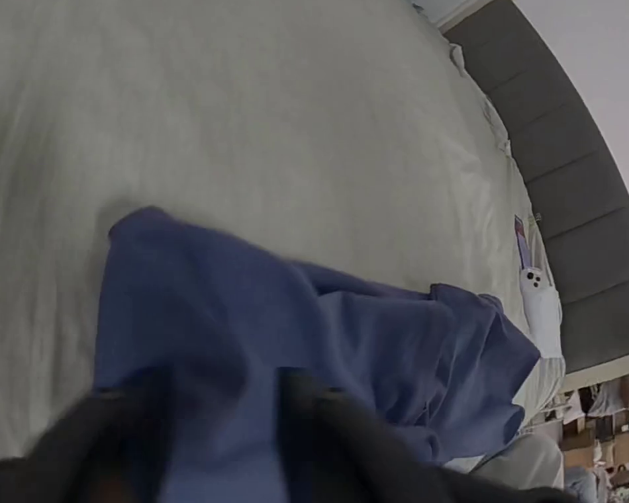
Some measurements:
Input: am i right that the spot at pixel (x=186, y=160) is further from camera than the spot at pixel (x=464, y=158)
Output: No
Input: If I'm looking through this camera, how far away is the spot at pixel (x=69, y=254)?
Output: 4.7 in
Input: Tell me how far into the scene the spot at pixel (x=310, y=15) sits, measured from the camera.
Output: 14.2 in
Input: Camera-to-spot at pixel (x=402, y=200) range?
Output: 14.5 in
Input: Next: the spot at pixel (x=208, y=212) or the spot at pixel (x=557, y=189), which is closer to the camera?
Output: The spot at pixel (x=208, y=212)
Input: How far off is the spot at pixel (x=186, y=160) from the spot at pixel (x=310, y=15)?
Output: 11.3 in
